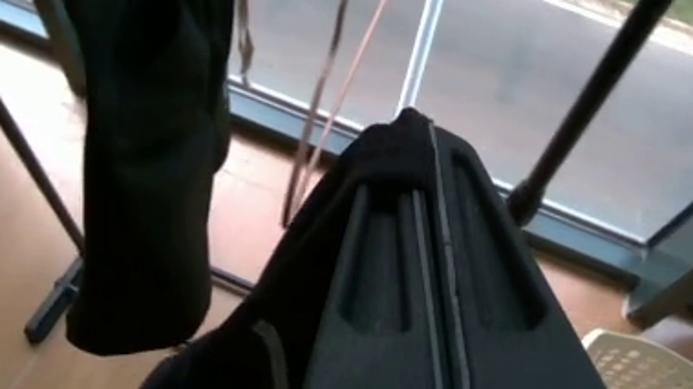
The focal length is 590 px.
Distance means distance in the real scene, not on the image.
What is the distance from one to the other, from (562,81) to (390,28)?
0.33m

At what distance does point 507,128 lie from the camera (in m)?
1.20

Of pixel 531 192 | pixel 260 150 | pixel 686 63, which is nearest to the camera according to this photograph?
pixel 531 192

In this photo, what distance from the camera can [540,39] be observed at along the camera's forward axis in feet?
3.27

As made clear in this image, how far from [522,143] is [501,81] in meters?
0.17

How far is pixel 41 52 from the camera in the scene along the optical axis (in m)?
1.61

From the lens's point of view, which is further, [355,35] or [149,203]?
[355,35]

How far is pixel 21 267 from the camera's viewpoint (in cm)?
131.3

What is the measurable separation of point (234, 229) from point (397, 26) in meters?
0.55

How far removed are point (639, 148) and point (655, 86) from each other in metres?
0.16

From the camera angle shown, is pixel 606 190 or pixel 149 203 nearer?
pixel 149 203

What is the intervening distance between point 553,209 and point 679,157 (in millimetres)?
306

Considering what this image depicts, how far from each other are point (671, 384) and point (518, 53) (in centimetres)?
65.5

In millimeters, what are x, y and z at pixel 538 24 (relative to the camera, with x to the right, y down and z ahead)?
(326, -288, 975)

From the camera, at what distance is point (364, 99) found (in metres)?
1.30

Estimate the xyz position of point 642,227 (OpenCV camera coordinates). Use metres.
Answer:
(0.661, 0.074, 1.283)

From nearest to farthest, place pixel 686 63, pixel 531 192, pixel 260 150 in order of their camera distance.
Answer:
1. pixel 531 192
2. pixel 686 63
3. pixel 260 150

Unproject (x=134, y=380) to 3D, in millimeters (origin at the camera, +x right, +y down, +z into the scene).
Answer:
(-418, 369, 1201)

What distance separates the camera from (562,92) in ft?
3.52

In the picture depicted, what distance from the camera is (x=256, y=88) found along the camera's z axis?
1.42 metres

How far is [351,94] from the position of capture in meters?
1.31

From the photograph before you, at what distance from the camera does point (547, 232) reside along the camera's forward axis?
129.1 cm

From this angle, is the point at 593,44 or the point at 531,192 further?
the point at 593,44
